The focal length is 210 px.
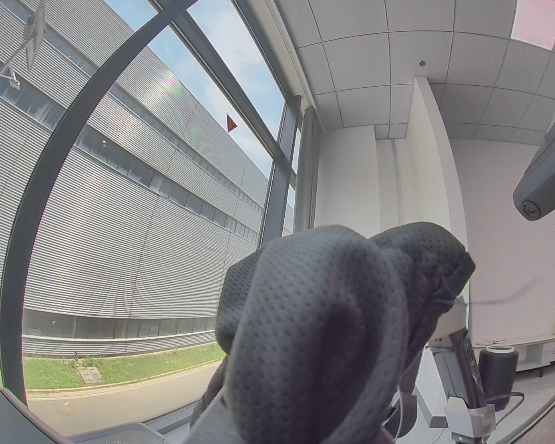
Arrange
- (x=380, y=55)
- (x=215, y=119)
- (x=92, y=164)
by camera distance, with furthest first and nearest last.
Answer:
(x=380, y=55) → (x=215, y=119) → (x=92, y=164)

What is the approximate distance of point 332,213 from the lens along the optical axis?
82.32 inches

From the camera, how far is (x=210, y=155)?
1.082 metres

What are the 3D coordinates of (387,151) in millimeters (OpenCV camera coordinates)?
(1354, -886, 2340)

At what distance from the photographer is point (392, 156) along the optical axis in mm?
2292

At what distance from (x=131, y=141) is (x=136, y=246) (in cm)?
40.6

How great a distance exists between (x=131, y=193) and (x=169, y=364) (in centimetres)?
77.7

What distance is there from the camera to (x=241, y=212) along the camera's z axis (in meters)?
1.339

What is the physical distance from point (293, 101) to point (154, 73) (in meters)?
1.711

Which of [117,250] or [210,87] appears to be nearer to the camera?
[117,250]

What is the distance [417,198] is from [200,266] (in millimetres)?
2109

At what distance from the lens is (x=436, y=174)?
1.430 m

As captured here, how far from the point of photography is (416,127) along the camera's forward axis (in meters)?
1.855

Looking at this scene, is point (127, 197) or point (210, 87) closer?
point (127, 197)

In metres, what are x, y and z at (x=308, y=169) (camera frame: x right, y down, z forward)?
(0.303, -0.521, 2.036)

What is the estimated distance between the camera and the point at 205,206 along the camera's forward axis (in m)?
1.060

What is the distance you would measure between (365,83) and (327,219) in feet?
4.958

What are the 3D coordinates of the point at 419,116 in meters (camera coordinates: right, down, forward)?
(1.429, -1.077, 1.718)

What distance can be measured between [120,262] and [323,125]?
2.570 meters

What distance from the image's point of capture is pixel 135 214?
0.714 metres

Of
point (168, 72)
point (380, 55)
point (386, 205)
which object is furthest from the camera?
point (386, 205)

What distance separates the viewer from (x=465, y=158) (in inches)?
83.91

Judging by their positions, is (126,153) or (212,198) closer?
(126,153)
